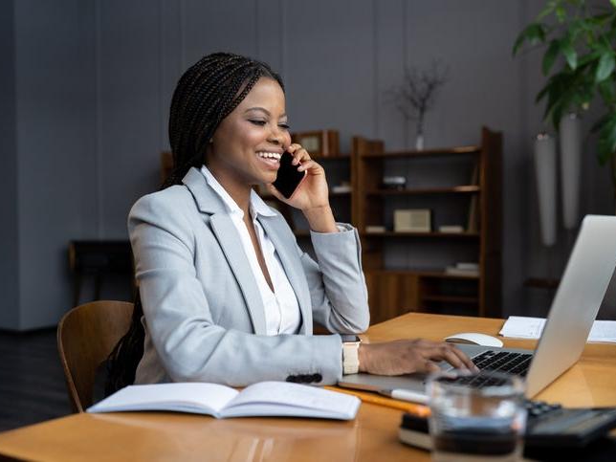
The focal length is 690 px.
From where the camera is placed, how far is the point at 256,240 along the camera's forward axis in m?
1.75

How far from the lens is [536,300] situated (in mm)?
5325

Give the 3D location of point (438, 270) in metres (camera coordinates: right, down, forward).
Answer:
(1.07, 0.32, 5.63)

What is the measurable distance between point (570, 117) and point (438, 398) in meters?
4.24

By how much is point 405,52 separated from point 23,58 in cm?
374

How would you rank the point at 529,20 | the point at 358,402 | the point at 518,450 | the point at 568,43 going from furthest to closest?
the point at 529,20
the point at 568,43
the point at 358,402
the point at 518,450

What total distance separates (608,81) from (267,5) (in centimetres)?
373

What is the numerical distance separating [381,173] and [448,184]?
0.58 m

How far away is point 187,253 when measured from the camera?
1.42 metres

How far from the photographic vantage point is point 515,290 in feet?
17.7

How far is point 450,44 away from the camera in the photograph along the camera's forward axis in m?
5.57

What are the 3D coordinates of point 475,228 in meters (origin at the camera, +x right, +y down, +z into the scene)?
(1.26, -0.02, 5.15)

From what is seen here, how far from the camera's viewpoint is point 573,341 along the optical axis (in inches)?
49.9

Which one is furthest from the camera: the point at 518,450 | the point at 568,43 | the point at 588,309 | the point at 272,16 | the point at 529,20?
the point at 272,16

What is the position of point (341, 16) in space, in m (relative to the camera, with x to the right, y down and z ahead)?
(0.29, -1.90, 6.09)

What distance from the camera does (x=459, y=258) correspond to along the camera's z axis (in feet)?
18.3

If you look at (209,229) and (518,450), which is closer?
(518,450)

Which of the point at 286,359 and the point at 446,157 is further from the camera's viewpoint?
the point at 446,157

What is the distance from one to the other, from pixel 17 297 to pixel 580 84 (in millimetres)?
5493

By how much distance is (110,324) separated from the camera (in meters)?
1.73

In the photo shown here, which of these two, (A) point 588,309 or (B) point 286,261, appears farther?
(B) point 286,261

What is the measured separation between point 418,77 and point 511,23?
83 cm

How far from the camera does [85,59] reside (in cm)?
749
